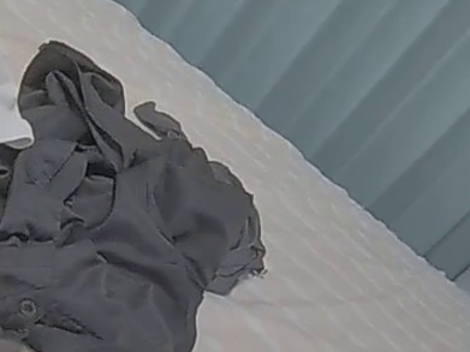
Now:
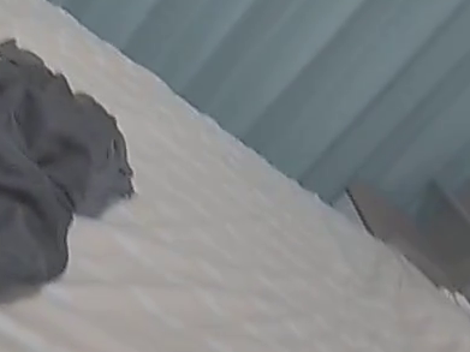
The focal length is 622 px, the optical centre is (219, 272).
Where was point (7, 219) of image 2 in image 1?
[139, 299]
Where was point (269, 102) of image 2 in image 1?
[401, 174]
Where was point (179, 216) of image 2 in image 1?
[307, 295]
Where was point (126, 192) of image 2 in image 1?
[257, 270]
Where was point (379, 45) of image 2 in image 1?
out of view
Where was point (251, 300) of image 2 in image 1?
out of view
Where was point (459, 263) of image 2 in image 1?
out of view
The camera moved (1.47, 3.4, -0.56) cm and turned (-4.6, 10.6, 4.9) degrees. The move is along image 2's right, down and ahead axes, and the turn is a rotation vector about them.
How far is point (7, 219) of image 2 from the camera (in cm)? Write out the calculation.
Match in image 1: (139, 299)
Lens distortion: too large to triangulate
Depth by eye ≈ 49.8 cm
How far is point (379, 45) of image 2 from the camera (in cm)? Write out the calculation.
Match in image 1: out of view, so can't triangulate
Depth by eye ≈ 153.0 cm
